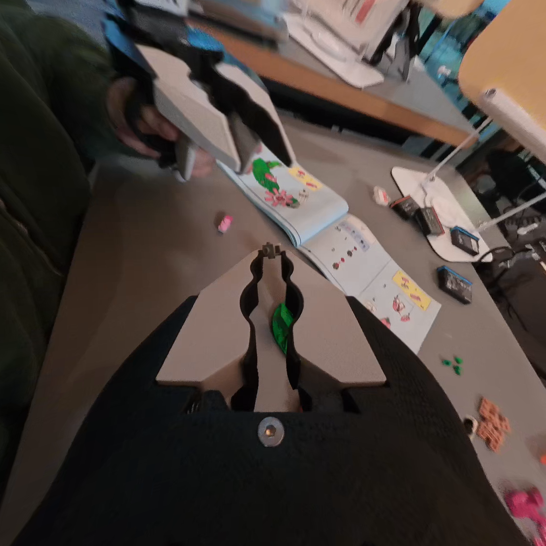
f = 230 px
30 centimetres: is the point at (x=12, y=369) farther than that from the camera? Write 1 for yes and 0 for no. 0
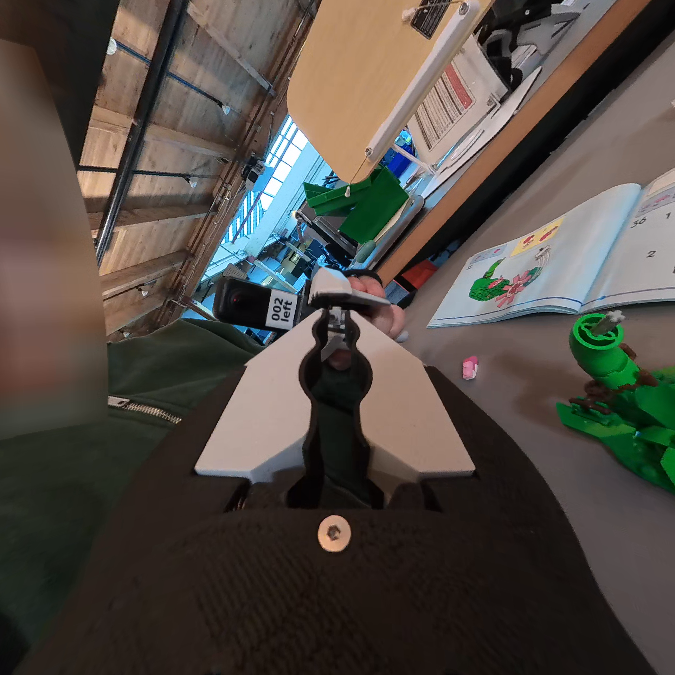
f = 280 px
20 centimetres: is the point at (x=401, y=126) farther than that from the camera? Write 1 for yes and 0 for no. 1
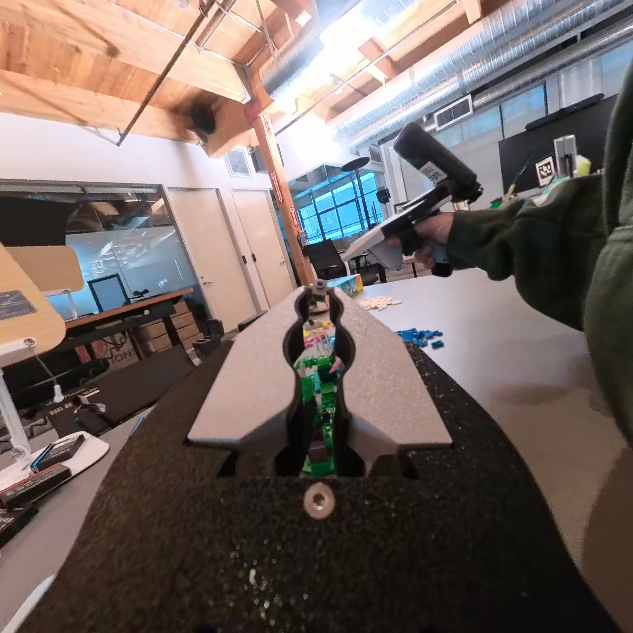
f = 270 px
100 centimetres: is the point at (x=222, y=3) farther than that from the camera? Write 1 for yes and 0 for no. 1
